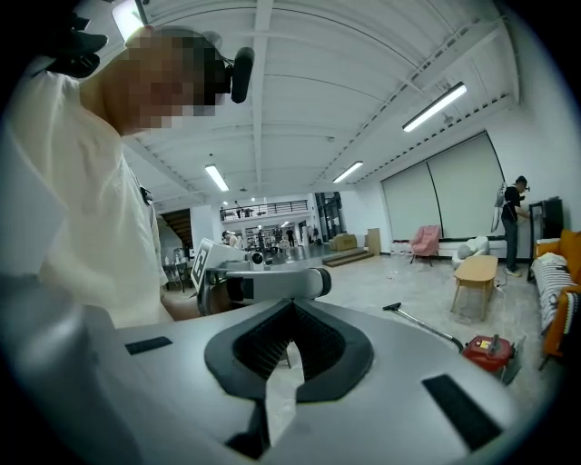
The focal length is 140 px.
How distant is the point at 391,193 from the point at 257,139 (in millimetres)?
4383

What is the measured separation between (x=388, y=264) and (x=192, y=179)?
5.566 meters

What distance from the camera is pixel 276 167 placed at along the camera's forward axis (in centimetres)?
317.1

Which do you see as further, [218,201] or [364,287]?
[218,201]

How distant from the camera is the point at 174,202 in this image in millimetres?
3592

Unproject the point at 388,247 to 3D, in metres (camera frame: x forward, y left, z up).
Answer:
(4.051, -3.303, -0.520)

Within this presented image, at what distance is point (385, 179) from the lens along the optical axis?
4.021 m

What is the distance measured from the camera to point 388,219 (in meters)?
4.124

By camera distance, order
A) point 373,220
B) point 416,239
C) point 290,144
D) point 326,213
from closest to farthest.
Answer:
point 290,144 → point 416,239 → point 373,220 → point 326,213

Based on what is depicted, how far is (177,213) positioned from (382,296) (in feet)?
20.733

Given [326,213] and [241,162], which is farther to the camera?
[326,213]

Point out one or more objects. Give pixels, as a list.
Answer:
- standing person (515,219)
- vacuum (490,350)
- small wooden table (476,272)

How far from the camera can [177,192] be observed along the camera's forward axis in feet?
10.346

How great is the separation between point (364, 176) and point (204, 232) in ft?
19.552

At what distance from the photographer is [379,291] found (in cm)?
202.3

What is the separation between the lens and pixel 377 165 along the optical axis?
362.5 cm

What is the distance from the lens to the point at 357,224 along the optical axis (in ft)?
18.169

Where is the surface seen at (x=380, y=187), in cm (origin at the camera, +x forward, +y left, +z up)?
(419.0, -314.2, 156.3)
